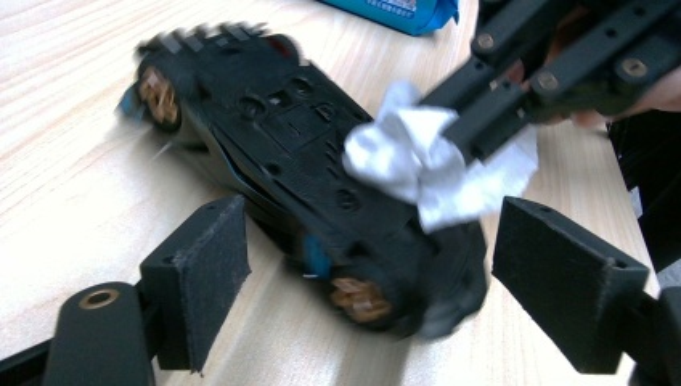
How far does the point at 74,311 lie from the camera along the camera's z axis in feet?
0.183

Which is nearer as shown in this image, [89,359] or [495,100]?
[89,359]

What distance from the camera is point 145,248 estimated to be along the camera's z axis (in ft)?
0.387

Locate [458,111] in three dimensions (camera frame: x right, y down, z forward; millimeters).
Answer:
(41, -27, 118)

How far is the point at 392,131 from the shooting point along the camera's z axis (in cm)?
11.2

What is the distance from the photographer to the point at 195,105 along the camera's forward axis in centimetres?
11.8

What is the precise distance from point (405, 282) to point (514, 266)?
3.2 centimetres

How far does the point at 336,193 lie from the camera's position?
0.372ft

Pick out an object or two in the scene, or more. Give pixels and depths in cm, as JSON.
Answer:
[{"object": "white wipe", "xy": [426, 164], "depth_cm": 10.6}]

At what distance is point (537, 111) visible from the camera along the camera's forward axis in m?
0.111

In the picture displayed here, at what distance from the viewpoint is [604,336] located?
2.57 inches

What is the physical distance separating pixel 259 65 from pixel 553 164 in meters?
0.194

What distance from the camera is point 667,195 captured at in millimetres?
338

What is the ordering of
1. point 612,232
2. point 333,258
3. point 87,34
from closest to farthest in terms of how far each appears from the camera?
point 333,258 < point 87,34 < point 612,232

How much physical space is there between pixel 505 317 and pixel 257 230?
0.349 ft

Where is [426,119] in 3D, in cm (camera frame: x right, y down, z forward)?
(2.8, -2.3, 10.9)

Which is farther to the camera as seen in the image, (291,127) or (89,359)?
(291,127)

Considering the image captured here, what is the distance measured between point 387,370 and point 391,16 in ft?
0.789
